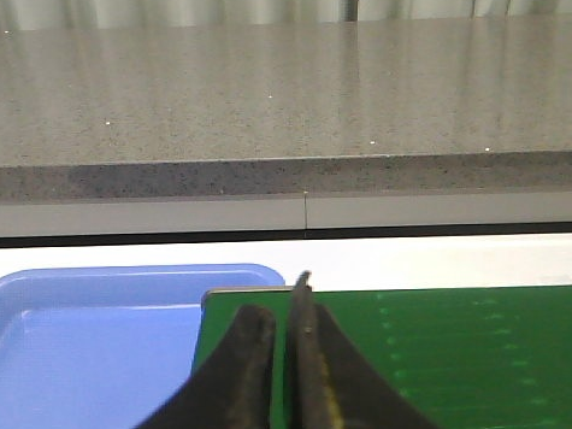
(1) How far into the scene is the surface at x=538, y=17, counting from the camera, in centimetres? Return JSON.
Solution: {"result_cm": 110.9}
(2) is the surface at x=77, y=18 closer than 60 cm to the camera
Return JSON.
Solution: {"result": false}
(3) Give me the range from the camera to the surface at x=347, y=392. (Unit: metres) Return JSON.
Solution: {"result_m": 0.077}
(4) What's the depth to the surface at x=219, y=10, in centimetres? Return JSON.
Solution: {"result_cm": 114.7}
